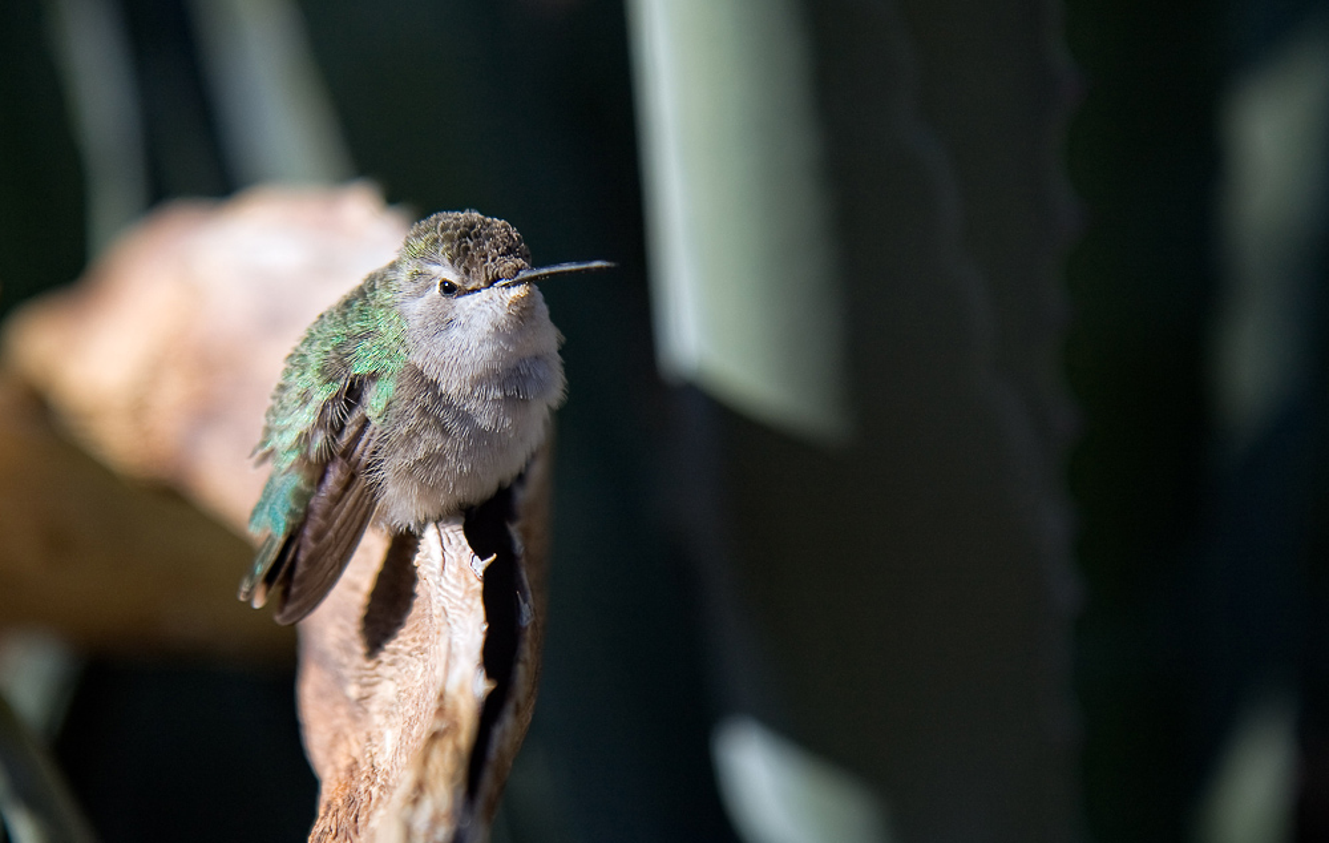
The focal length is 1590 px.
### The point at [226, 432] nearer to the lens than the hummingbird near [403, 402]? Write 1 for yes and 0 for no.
0

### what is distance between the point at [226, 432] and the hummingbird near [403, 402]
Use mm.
Around 93 mm, point to point.

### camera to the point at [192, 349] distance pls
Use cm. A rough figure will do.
I'd estimate 33 cm.

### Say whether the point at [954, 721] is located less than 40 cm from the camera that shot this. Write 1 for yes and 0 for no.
1

